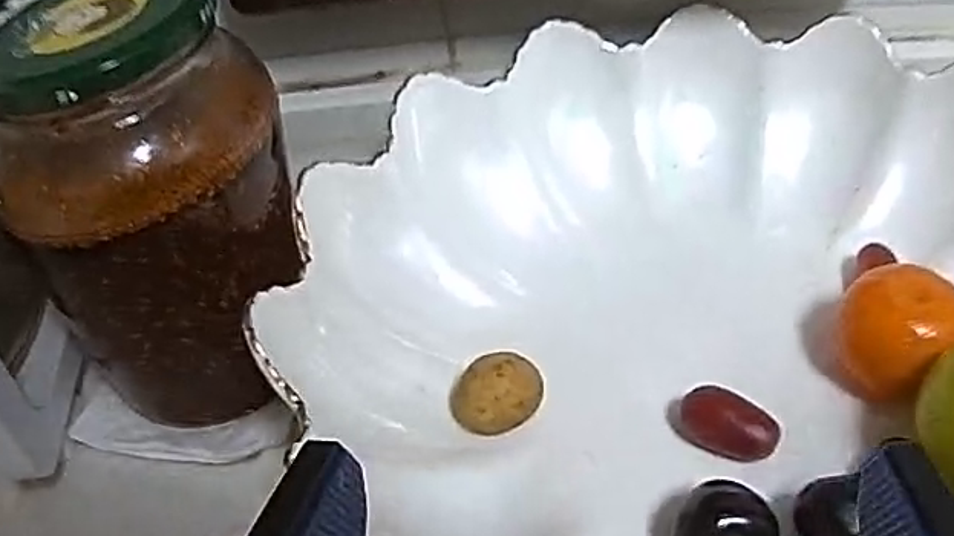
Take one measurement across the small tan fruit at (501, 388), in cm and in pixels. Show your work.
Physical size ≈ 3.0 cm
Endpoints: (463, 428), (529, 361)
Size in the image = √((529 - 463)² + (428 - 361)²) = 94 px
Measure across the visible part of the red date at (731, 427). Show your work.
Physical size ≈ 3.4 cm
Endpoints: (675, 400), (775, 449)
Size in the image = √((775 - 675)² + (449 - 400)²) = 111 px
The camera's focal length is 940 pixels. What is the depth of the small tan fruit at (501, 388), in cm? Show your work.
Depth = focal length × physical size / size in the image = 940 × 3.0 / 94 = 30.0 cm
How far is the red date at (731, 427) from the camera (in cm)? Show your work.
Depth = focal length × physical size / size in the image = 940 × 3.4 / 111 = 28.8 cm
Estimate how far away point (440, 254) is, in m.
0.333
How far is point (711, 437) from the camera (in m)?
0.280
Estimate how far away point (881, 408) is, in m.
0.291
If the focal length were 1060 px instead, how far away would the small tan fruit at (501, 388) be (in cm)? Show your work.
Depth = focal length × physical size / size in the image = 1060 × 3.0 / 94 = 33.8 cm
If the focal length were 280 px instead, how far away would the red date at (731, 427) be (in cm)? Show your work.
Depth = focal length × physical size / size in the image = 280 × 3.4 / 111 = 8.6 cm
